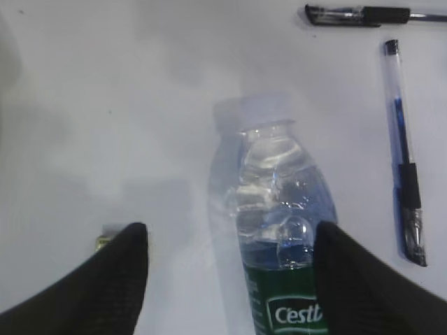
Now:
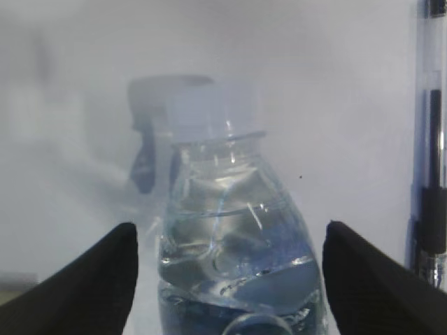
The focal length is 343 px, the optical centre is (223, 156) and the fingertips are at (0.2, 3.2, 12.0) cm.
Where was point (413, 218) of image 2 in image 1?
[395, 186]
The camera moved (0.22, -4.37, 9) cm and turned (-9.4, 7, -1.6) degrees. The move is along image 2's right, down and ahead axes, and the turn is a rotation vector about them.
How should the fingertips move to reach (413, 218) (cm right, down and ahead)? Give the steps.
Same point in image 1: (395, 186)
Lens distortion: small
With the camera's turn undone = (395, 186) rotated by (9.4, -7, 1.6) degrees = (345, 133)
Shift in y = 133 − 218 = -85 px
Pixels from centre = 133 − 156 = -23 px
Depth = (focal length × move down − pixels from centre × move ahead) ÷ shift = (343 × (-4.37) − (-23) × 9) ÷ (-85) = (-1498.91 − (-207)) ÷ (-85) = -1291.91 ÷ (-85) = 15.2 cm
Right of the camera = (x − centre x) × depth ÷ focal length = (413 − 223) × 15.2 ÷ 343 = 8.4 cm
Down from the camera = (y − centre y) × depth ÷ focal length = (218 − 156) × 15.2 ÷ 343 = 2.7 cm
Offset = (right, down, depth) − fingertips = (8.4, 2.7, 15.2) − (0.2, 3.2, 12.0) = (8.2, -0.5, 3.2) cm
Between the fingers? no
